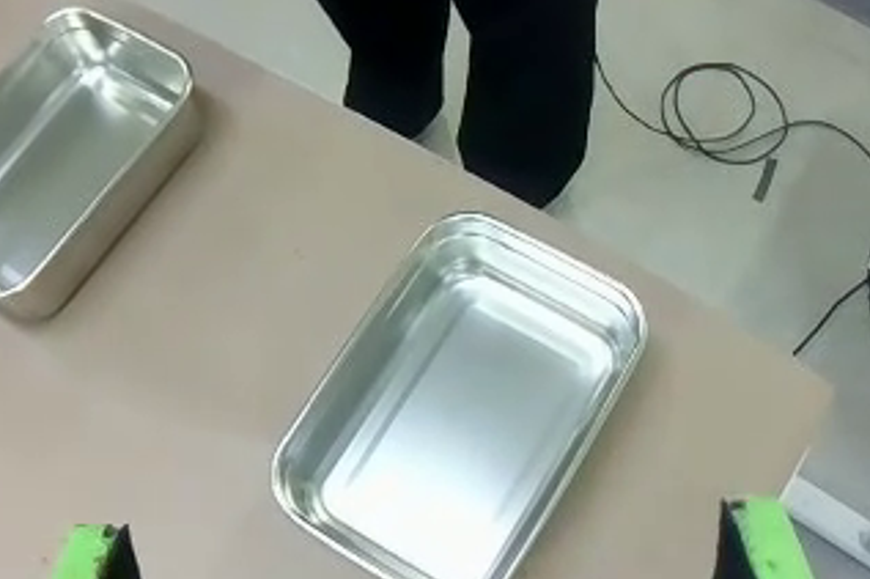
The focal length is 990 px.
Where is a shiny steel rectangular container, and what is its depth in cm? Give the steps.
Pixel: (448, 426)
Endpoints: (362, 563), (561, 254)
Size in pixels = sqrt((561 - 362)^2 + (563 - 254)^2) = 368 px
Physical size ≈ 18.9 cm
Depth = focal length * physical size / size in pixels = 990 * 18.9 / 368 = 50.8 cm
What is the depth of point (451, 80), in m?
1.693
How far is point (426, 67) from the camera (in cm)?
144.9
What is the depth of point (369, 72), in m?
1.449
